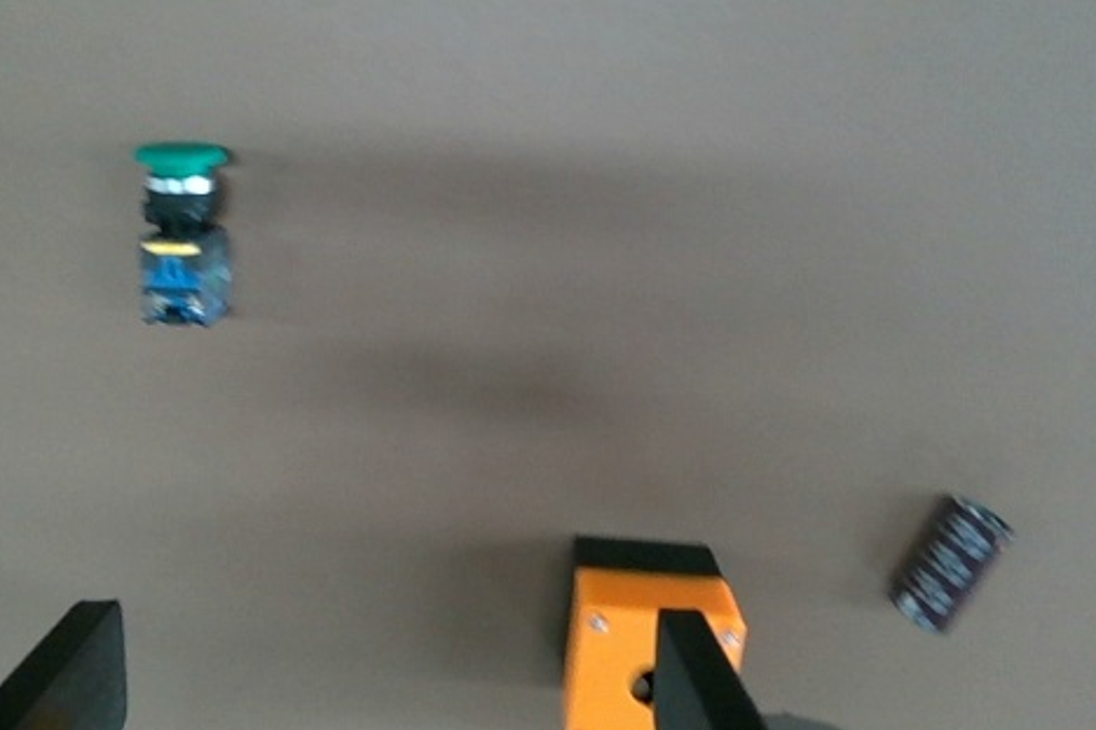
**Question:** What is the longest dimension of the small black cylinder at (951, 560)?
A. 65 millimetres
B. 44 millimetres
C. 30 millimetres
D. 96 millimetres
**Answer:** A. 65 millimetres

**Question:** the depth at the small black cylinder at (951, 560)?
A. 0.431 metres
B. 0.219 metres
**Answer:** A. 0.431 metres

